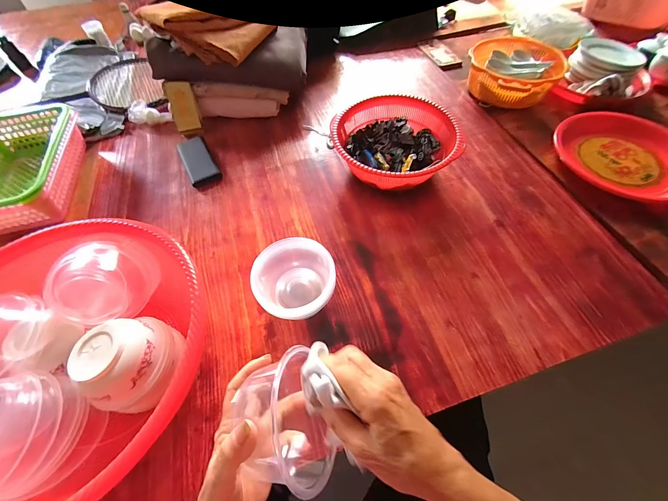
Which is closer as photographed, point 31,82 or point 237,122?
point 237,122

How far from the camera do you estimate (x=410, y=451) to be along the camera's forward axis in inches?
8.09

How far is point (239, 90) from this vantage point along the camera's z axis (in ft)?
2.263

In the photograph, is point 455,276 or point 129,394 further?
point 455,276

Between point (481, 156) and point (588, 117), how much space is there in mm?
224

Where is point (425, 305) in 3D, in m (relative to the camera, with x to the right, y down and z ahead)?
(0.143, 0.086, 0.453)

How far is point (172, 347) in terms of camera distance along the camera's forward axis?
382mm

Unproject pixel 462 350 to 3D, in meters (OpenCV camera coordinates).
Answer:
(0.185, 0.144, 0.418)

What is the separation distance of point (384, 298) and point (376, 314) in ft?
0.097

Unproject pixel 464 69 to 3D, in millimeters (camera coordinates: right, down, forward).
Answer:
(365, -508, 813)

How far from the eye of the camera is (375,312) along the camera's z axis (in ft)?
1.478

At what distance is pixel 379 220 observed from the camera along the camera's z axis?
1.804 feet

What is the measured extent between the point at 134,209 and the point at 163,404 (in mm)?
441

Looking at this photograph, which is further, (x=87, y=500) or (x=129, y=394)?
(x=129, y=394)

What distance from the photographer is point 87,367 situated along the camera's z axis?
1.084 feet

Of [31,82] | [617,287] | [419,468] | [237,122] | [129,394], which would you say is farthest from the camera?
[31,82]

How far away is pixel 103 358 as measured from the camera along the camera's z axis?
13.10 inches

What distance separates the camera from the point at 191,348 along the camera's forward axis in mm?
312

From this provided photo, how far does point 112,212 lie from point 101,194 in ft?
0.216

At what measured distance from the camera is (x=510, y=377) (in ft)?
1.300

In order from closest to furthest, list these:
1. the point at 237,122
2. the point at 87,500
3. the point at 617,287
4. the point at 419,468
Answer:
the point at 419,468, the point at 87,500, the point at 617,287, the point at 237,122

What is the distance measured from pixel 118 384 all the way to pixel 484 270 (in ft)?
1.752

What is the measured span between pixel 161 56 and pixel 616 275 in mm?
965
